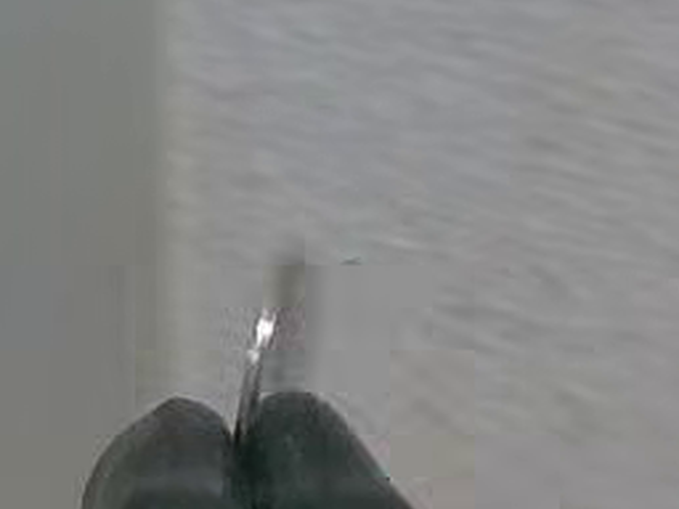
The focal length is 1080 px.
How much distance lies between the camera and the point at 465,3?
0.486 ft

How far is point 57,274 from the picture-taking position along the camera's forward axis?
0.512 feet

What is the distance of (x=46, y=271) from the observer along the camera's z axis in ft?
0.512

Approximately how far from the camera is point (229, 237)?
156 millimetres

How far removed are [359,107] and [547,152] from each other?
0.084ft

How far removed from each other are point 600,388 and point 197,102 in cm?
7.0

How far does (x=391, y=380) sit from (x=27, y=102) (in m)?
0.066

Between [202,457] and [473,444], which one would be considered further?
[473,444]

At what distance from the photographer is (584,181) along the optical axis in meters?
0.154

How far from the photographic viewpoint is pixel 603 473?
6.48 inches

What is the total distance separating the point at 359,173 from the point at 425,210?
11mm

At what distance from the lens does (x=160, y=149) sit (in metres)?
0.152

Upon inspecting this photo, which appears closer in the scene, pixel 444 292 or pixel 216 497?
pixel 216 497

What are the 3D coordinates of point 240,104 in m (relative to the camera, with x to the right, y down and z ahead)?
(-0.014, -0.020, 0.151)

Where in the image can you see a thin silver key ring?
(261, 345)

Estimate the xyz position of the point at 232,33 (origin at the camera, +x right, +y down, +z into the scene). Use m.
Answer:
(-0.015, -0.030, 0.149)

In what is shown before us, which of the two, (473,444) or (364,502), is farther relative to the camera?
(473,444)

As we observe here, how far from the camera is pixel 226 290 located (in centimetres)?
15.8
